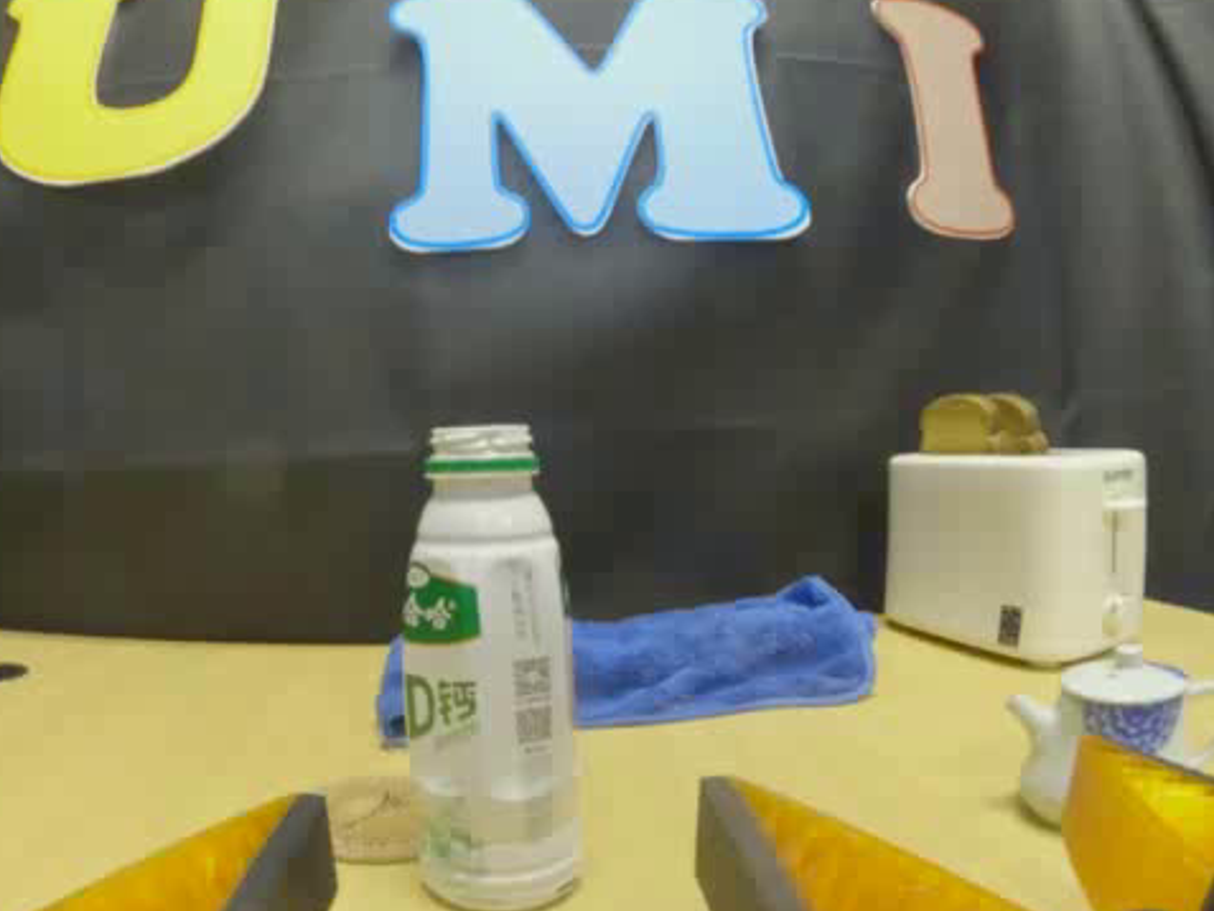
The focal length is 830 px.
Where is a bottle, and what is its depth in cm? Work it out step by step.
Location: (484, 611)
Edge pixels: (402, 672), (570, 666)
Span in pixels = √((570 - 402)² + (672 - 666)²) = 168 px
Physical span ≈ 5.9 cm
Depth = focal length × physical span / span in pixels = 830 × 5.9 / 168 = 29.1 cm
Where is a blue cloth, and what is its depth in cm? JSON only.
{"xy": [780, 650], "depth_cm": 53.8}
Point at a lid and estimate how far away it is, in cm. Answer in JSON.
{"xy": [474, 446], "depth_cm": 28.2}
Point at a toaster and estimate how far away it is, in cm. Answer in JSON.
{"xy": [1016, 528], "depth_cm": 51.9}
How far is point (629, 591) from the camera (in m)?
0.713
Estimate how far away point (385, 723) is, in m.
0.482
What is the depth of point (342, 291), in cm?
68.2
